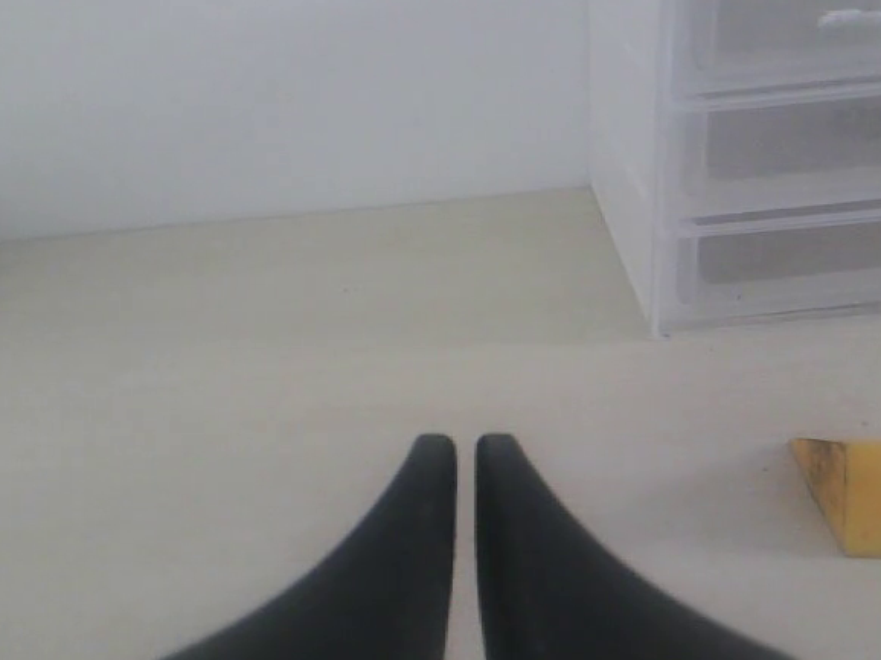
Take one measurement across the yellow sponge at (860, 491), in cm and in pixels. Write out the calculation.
Actual span: about 5.1 cm
Edge pixels: (858, 556), (862, 440)
Span in pixels = sqrt((862 - 858)^2 + (556 - 440)^2) = 116 px
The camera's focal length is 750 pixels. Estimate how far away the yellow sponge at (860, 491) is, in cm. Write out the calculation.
Depth = focal length * actual span / span in pixels = 750 * 5.1 / 116 = 33.0 cm
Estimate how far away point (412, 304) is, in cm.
54.2
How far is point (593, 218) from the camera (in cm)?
63.5
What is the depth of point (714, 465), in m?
0.376
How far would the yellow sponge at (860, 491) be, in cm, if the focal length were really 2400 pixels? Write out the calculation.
Depth = focal length * actual span / span in pixels = 2400 * 5.1 / 116 = 105.5 cm
